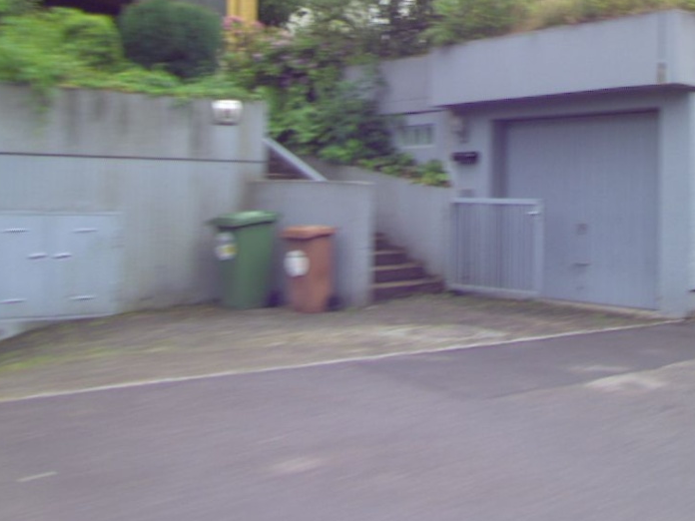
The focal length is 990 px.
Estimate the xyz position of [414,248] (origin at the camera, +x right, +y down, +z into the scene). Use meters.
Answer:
(0.88, -0.17, 12.81)

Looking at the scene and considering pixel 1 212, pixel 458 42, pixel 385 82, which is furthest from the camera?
pixel 385 82

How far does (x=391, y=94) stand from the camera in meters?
13.8

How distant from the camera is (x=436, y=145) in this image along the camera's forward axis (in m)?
13.1

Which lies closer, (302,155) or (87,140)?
(87,140)

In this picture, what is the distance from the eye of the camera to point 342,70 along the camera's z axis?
14.6 meters

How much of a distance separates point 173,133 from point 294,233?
2004 millimetres

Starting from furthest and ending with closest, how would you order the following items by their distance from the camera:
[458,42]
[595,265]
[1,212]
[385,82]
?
1. [385,82]
2. [458,42]
3. [595,265]
4. [1,212]

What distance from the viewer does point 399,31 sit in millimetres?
13641

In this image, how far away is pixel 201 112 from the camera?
11822 millimetres

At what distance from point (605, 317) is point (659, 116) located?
7.76 feet

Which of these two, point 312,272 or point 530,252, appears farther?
point 530,252

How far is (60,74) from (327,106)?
13.5ft

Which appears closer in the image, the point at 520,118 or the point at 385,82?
the point at 520,118

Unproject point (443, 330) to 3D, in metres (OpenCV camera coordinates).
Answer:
(0.89, 0.61, 9.07)

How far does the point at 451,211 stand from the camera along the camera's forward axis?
1239 centimetres

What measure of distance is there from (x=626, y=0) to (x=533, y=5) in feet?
4.24

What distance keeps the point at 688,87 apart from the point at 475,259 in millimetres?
3413

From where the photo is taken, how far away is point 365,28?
14.6 m

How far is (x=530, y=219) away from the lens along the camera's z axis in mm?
11640

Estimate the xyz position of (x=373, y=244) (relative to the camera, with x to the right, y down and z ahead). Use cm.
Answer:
(36, -21, 1287)

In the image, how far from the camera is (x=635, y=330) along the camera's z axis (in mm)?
9091

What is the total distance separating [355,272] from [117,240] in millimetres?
2713
